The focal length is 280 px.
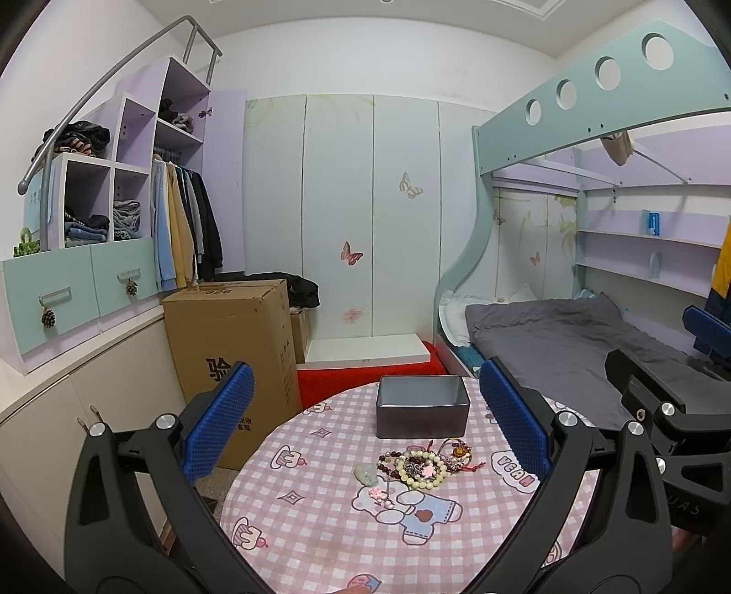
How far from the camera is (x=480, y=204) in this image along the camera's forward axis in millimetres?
1550

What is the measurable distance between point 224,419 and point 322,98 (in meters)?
1.745

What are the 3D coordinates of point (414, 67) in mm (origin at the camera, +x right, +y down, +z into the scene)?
(294, -1355, 1395)

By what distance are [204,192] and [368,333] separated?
4.035 ft

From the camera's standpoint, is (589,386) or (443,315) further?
(443,315)

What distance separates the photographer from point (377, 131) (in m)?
1.461

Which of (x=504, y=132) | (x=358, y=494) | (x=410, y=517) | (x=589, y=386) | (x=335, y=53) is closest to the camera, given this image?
(x=410, y=517)

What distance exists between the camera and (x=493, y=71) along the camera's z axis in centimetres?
141.9

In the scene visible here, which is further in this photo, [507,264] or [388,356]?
[507,264]

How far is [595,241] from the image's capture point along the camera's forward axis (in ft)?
4.842

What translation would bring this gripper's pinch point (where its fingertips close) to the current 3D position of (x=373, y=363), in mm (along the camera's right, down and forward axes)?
(25, 370, 1238)

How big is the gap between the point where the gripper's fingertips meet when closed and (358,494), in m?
0.282

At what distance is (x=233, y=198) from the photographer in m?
1.399

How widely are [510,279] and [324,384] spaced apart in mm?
1294

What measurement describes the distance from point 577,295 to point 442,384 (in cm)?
189.9

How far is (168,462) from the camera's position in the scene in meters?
0.046

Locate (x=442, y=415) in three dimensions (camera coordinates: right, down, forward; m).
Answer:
(0.111, 0.199, 0.380)

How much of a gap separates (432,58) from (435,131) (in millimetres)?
575

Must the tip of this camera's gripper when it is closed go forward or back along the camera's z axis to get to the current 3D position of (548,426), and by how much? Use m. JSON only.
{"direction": "back", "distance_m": 0.069}

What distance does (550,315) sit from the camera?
4.323ft

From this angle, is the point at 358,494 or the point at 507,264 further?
the point at 507,264

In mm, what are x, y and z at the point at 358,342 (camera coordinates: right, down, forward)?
(-54, 345, 1579)

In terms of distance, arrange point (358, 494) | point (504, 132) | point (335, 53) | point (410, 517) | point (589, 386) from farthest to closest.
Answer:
point (335, 53), point (504, 132), point (589, 386), point (358, 494), point (410, 517)

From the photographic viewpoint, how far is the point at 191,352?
88.1 cm

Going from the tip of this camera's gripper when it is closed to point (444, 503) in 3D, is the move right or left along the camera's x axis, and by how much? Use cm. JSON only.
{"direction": "right", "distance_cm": 9.4}

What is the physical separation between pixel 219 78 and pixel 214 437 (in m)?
2.037

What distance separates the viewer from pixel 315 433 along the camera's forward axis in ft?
1.348
